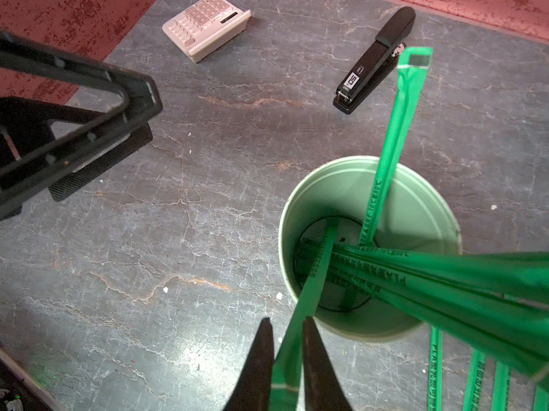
Q1. Give me the depth of the spot at (281, 308). I need it in mm.
A1. 275 millimetres

Q2. closer one? the spot at (483, 258) / the spot at (84, 332)
A2. the spot at (483, 258)

Q3. Report the depth value at the spot at (496, 382). I need it in mm.
A3. 223 millimetres

